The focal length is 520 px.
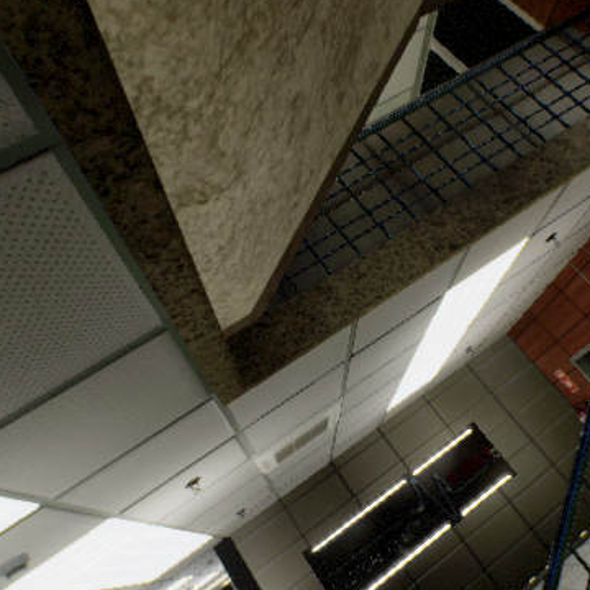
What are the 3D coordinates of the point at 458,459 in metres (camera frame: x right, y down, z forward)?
(2.71, 2.73, 8.41)

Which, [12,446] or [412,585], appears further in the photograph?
[412,585]

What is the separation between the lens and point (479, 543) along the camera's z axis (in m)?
7.88

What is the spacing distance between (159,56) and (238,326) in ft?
5.73

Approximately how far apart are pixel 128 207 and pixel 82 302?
1.54ft

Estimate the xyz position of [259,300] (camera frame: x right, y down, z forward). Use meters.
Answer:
(-0.19, 0.04, 3.01)

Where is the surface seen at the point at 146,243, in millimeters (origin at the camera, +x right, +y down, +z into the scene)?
(-401, -138, 1471)

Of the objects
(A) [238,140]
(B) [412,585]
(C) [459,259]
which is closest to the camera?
(A) [238,140]

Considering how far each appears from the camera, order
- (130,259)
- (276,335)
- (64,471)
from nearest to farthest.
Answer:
(130,259)
(64,471)
(276,335)

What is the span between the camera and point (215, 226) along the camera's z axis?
2.13 meters

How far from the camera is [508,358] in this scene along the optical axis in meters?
9.22

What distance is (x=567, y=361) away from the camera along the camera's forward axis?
8.28 m

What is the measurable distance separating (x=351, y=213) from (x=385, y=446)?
5.85m

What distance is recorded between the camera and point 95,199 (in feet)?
4.55

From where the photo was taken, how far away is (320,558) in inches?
309

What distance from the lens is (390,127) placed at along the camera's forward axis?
4.16 m

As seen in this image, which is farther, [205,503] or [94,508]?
[205,503]

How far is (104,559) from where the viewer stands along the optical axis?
443cm

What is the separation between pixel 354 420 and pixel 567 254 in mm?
3464

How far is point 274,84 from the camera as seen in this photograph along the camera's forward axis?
208cm

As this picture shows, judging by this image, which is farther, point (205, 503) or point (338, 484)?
point (338, 484)

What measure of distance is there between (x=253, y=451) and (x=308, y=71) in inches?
131

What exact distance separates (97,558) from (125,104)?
421 cm
